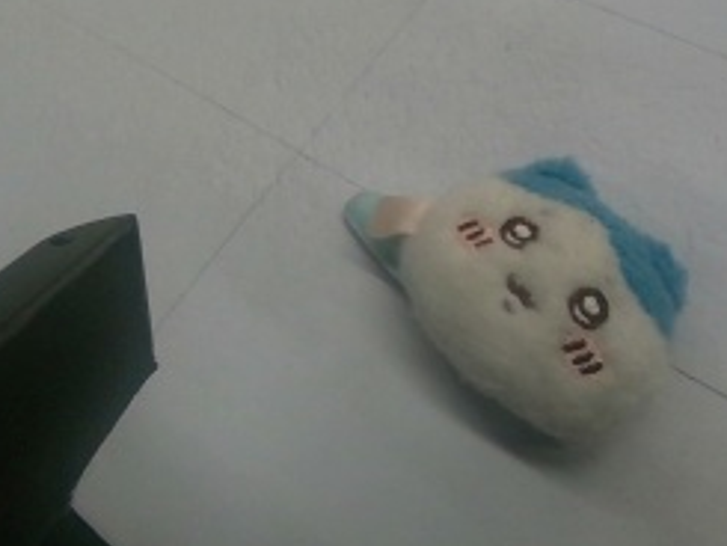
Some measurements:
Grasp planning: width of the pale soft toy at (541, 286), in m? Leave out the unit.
0.059
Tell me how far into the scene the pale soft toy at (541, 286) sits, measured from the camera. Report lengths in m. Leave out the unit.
0.133
